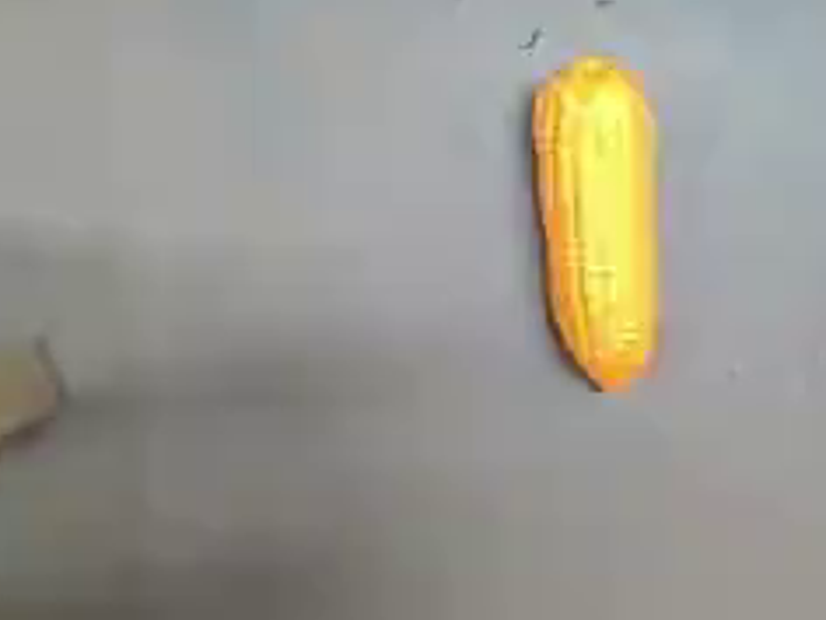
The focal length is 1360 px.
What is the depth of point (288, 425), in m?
0.601
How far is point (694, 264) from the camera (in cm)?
58.5
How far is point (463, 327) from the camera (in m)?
0.592
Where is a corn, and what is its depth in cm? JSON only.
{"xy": [589, 113], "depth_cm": 53.2}
